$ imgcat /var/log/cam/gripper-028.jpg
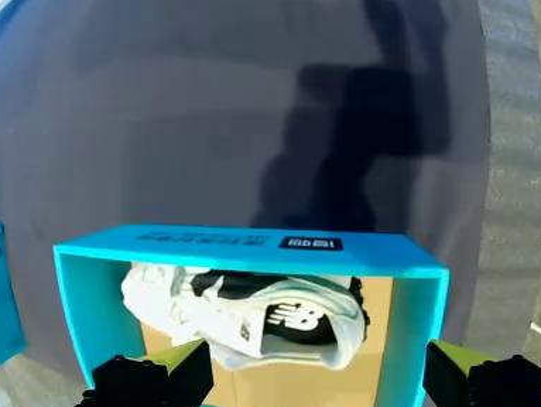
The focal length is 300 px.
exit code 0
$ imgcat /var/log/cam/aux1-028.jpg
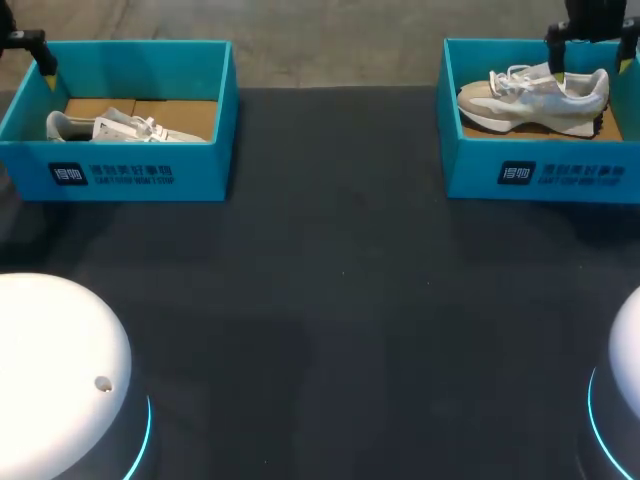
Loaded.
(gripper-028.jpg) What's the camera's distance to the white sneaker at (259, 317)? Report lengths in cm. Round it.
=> About 25 cm.
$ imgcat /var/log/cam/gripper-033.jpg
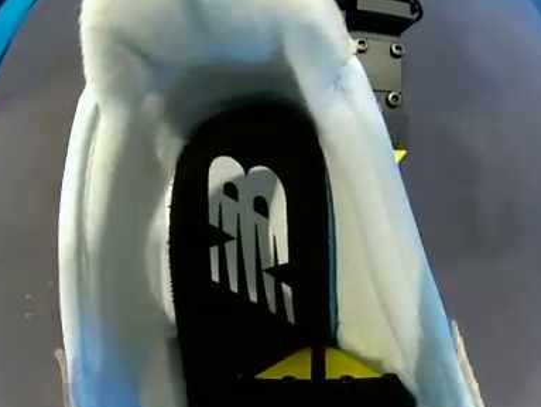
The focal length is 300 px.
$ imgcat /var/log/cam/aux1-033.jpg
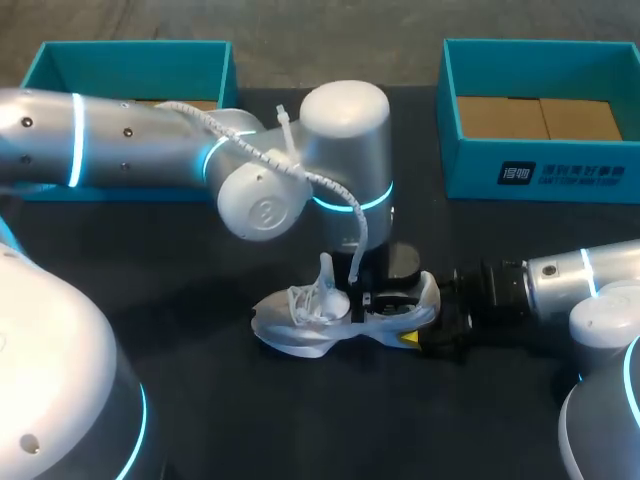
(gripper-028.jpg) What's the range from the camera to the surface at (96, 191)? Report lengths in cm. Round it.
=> Depth: 40 cm.
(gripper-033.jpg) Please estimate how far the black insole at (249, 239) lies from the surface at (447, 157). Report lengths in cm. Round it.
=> Somewhere around 12 cm.
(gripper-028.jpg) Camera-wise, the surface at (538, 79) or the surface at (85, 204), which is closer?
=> It looks like the surface at (538, 79) is nearer.
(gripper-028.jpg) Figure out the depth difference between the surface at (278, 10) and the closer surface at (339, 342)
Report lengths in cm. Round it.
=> About 9 cm.
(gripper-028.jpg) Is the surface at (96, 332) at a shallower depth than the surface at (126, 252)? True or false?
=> false
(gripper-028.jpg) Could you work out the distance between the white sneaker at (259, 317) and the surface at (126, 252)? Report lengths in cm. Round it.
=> About 13 cm.
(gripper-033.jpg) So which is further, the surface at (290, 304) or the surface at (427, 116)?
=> The surface at (427, 116) is further.
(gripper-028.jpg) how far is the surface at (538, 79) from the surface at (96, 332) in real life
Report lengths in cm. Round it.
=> It comes to 69 cm.
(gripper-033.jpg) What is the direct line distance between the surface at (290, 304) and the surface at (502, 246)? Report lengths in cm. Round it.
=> Approximately 13 cm.
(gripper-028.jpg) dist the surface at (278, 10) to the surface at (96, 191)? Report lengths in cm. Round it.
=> Around 35 cm.
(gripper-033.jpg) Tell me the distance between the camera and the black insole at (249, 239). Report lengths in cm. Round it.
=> Depth: 10 cm.
